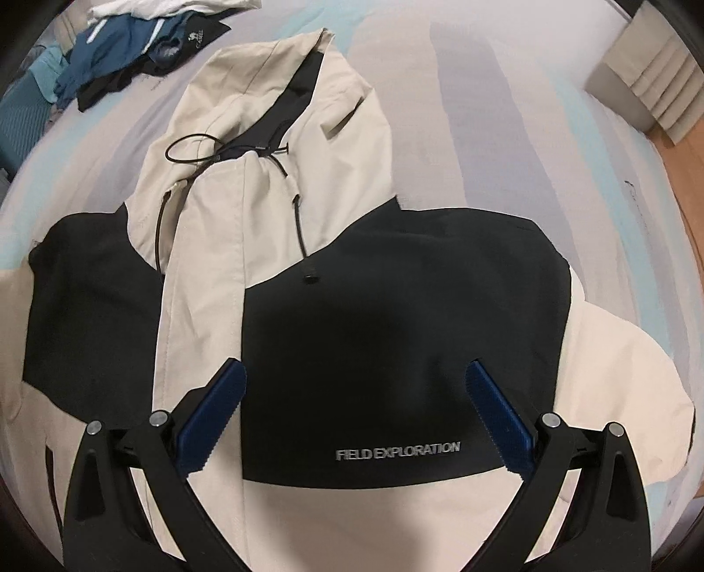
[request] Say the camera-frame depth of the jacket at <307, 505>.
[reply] 11.7 centimetres
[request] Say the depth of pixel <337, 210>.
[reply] 17.3 centimetres
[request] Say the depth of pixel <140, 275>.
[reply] 13.7 centimetres
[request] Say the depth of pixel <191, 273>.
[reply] 14.9 centimetres
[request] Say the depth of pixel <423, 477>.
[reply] 13.2 centimetres
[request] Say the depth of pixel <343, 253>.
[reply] 16.6 centimetres
